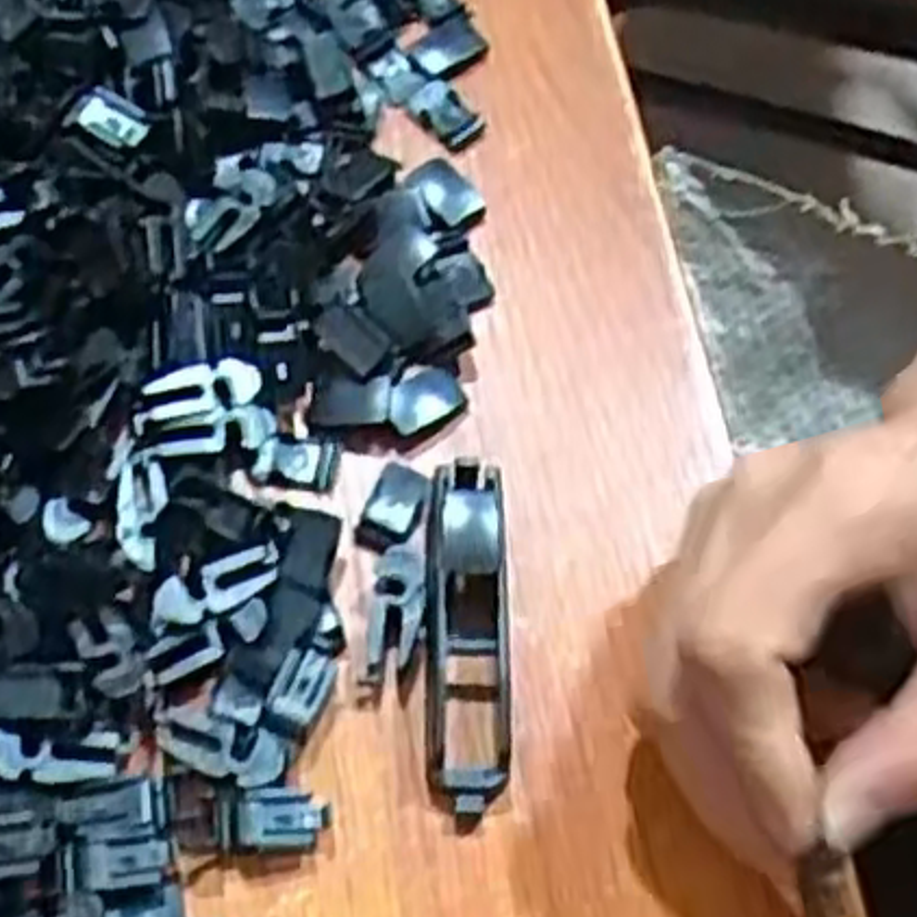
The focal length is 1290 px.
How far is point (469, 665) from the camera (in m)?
0.27
